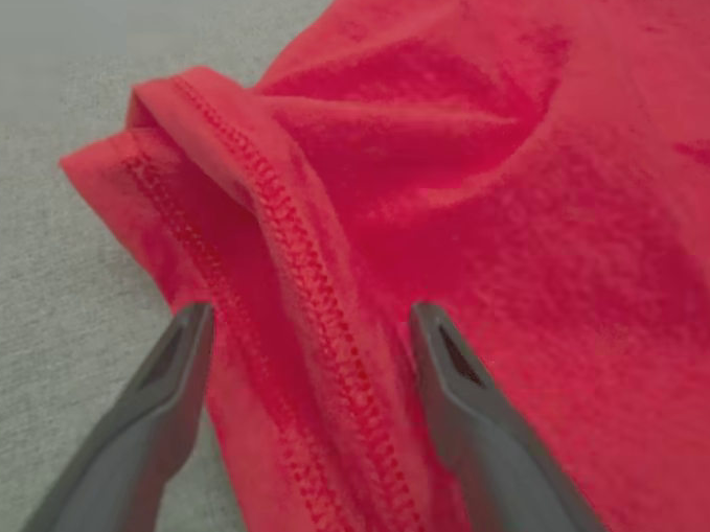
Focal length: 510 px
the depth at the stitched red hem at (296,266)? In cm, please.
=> 10.1 cm.
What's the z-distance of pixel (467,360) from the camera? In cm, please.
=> 9.0 cm.
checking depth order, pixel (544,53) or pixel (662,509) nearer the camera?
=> Pixel (662,509).
